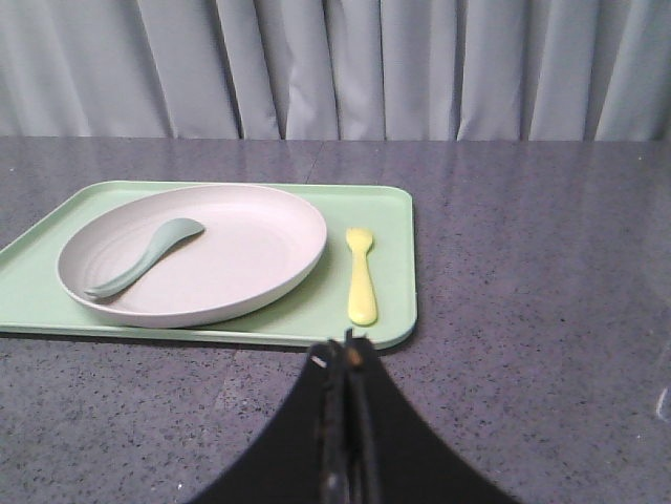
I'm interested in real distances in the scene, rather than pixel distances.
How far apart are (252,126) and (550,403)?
23.78 inches

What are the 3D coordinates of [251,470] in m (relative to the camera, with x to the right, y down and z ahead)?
(-0.011, 0.030, 0.068)

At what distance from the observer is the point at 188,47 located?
73.2 centimetres

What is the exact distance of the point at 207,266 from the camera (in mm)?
459

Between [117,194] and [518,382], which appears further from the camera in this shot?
[117,194]

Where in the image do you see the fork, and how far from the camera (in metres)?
(361, 275), 0.434 metres

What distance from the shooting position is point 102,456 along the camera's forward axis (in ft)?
0.974

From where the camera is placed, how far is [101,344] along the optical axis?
0.383 m

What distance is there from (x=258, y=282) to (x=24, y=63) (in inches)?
23.83

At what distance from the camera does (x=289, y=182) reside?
0.639 m

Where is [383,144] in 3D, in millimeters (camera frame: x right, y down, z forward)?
(74, -138, 747)

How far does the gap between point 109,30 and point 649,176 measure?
0.735 meters

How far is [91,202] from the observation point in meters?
0.595

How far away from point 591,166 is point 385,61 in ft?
0.998

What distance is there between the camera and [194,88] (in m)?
0.764

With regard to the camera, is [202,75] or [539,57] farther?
[202,75]

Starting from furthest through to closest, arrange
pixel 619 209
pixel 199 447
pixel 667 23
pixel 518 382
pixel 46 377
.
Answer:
pixel 667 23 > pixel 619 209 > pixel 46 377 > pixel 518 382 > pixel 199 447

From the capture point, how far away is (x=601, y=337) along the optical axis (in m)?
0.369
